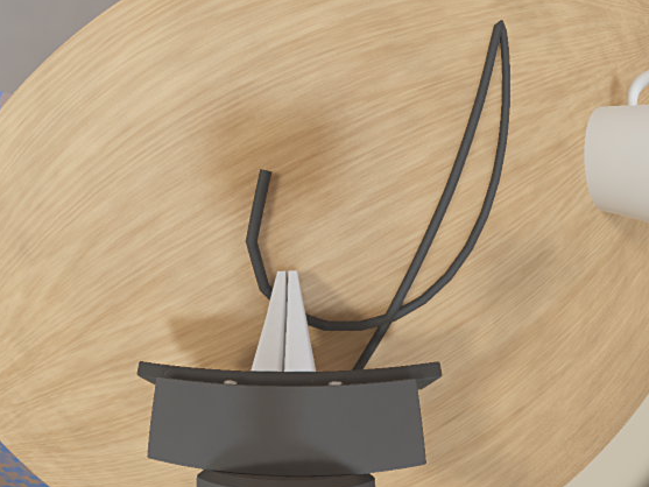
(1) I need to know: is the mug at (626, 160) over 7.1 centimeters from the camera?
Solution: yes
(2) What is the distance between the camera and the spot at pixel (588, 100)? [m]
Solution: approx. 0.143 meters
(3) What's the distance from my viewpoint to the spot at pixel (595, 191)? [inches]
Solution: approx. 6.0 inches
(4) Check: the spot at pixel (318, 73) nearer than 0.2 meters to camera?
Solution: yes
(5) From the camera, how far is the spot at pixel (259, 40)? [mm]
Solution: approx. 106 millimeters
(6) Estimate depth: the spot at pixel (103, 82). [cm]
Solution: approx. 9.6 centimeters
